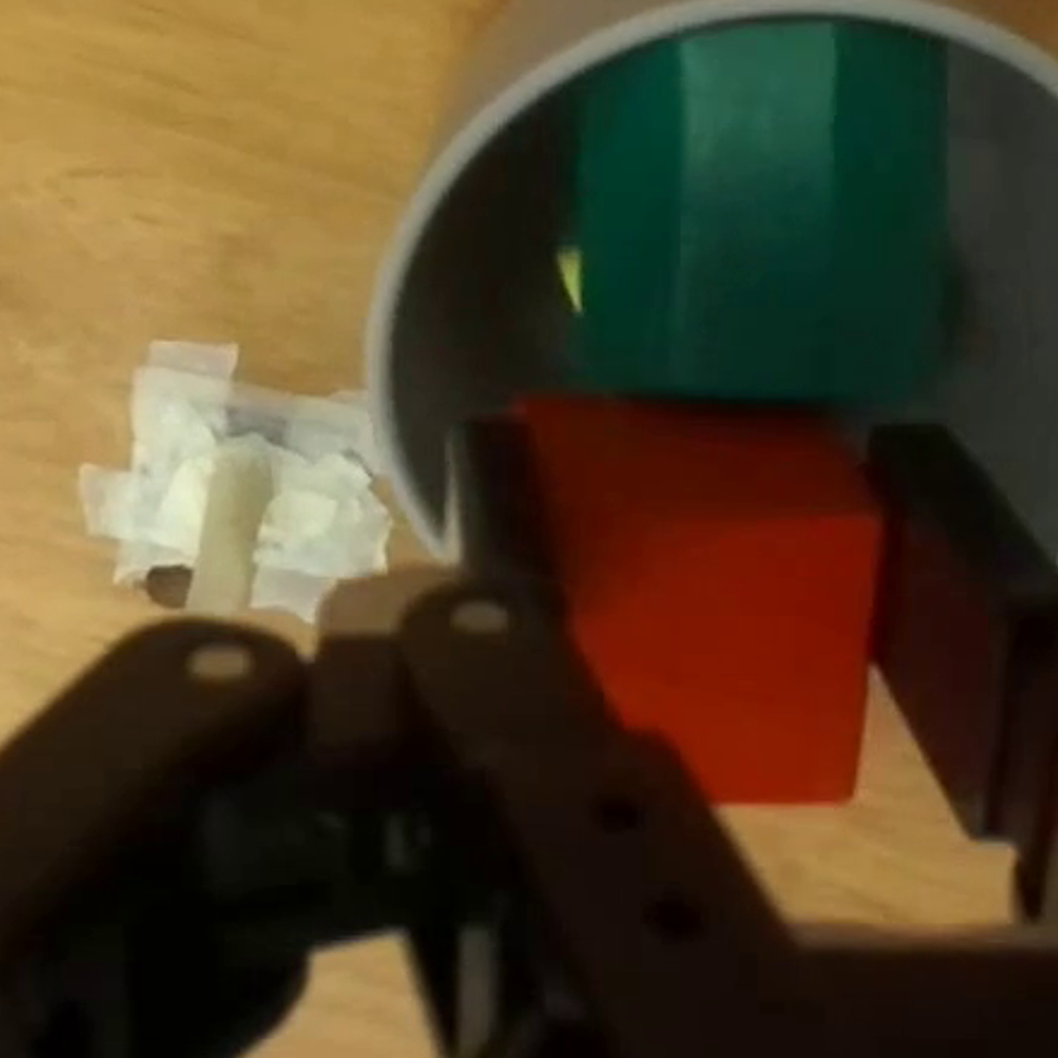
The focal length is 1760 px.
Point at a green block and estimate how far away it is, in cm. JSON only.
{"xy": [763, 131], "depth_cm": 16.6}
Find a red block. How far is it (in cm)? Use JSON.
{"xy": [710, 510], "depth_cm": 15.6}
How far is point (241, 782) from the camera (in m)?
0.112
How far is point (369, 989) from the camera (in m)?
0.320
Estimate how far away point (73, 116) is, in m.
0.243
